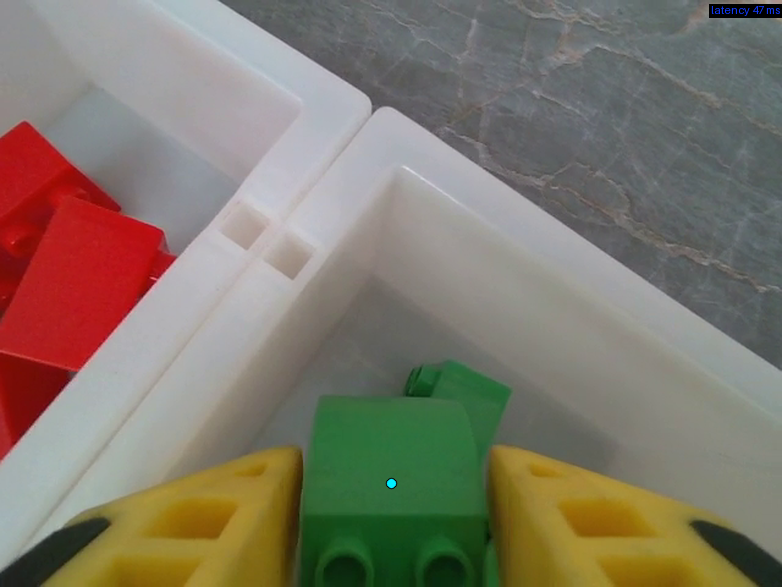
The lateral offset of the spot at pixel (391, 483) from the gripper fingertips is 0.1 cm to the left.
